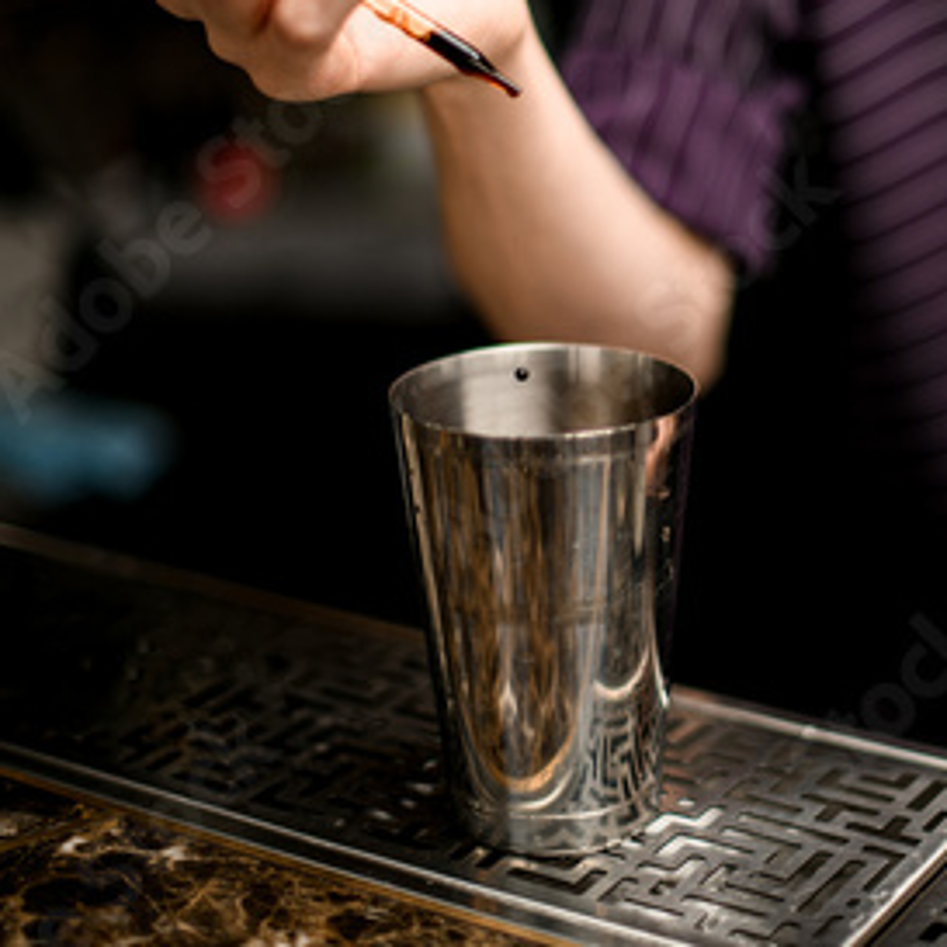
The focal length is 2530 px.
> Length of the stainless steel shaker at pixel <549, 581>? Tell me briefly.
14.3 cm or so.
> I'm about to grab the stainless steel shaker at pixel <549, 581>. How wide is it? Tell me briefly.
Looks like 7.1 cm.
